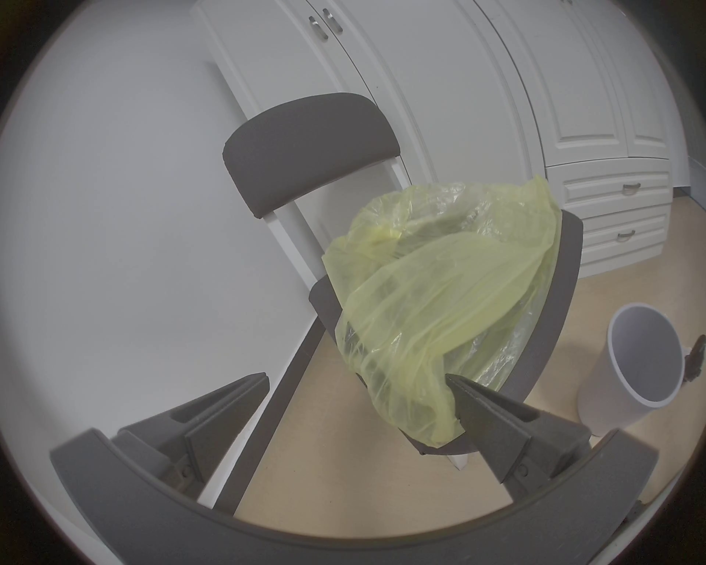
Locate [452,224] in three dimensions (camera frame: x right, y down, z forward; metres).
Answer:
(0.141, -0.083, 0.244)

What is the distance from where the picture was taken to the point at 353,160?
1.206ft

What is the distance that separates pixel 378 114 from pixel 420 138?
130 mm

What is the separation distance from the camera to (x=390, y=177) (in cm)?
49.6

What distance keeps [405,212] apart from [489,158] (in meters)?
0.372

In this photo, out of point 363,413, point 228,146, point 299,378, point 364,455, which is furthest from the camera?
point 299,378

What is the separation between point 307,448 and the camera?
49.1 cm

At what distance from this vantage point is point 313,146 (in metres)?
0.330

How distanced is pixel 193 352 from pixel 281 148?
1.926 feet

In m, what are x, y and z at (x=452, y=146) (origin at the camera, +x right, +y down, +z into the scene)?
(0.264, -0.362, 0.403)

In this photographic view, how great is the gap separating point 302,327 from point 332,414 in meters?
0.408

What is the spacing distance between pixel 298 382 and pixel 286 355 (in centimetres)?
12.6

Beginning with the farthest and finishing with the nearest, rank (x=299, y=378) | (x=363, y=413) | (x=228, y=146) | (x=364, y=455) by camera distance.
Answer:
(x=299, y=378) → (x=363, y=413) → (x=364, y=455) → (x=228, y=146)

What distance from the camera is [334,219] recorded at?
2.122ft

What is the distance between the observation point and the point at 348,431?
1.645ft

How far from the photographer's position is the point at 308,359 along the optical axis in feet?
2.734

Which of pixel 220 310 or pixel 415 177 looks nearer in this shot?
pixel 415 177

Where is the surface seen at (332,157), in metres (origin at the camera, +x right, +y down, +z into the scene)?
(-0.041, -0.259, 0.350)

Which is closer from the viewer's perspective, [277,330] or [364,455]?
[364,455]

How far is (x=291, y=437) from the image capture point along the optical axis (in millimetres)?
546

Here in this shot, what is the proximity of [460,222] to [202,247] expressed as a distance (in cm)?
70.3

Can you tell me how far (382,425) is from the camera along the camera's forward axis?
1.561 feet
